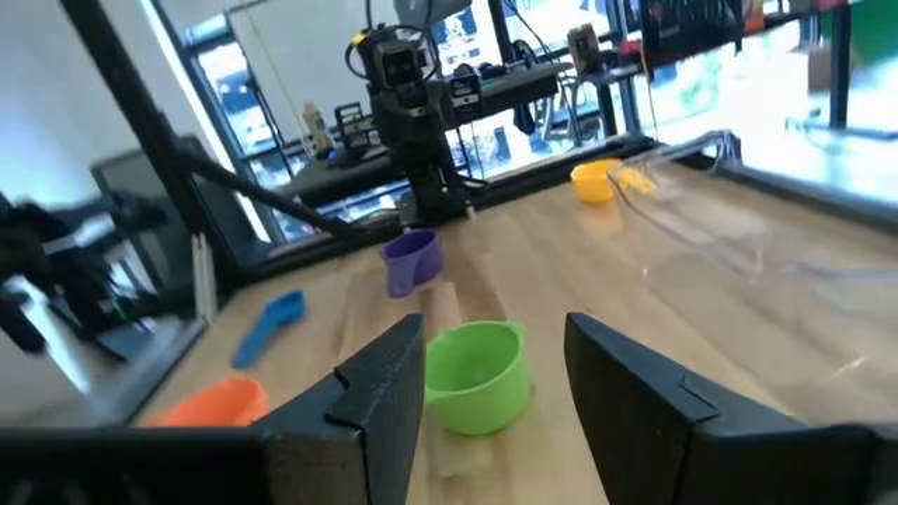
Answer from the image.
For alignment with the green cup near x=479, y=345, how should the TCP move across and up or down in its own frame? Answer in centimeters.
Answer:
You'd move 0.6 cm to the right and 13.8 cm down.
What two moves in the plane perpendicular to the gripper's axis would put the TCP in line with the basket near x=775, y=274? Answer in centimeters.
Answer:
The in-plane displacement from the gripper axis to the basket near x=775, y=274 amounts to 25.4 cm to the right and 9.3 cm down.
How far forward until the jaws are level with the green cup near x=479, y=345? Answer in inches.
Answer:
Around 8.4 in forward.
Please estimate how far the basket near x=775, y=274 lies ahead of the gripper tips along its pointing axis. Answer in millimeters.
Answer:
I'd say 251 mm.
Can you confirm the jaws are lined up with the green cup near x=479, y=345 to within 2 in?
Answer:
no
